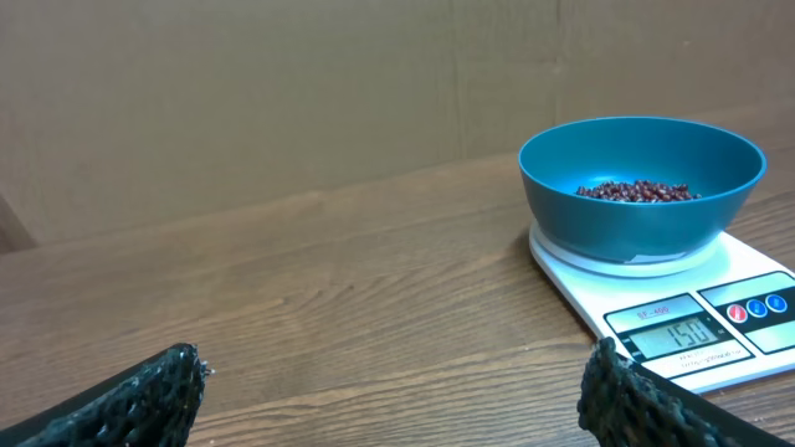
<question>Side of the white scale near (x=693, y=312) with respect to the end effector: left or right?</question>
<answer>Right, I think.</answer>
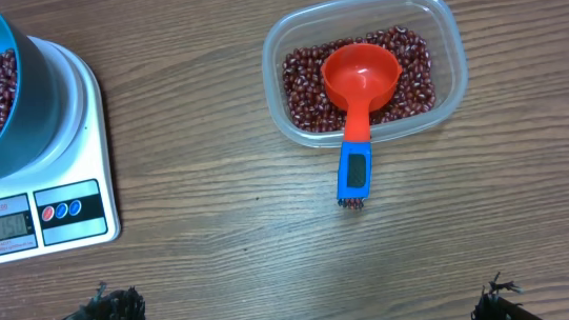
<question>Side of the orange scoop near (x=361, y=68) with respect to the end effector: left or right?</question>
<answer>Right, I think.</answer>
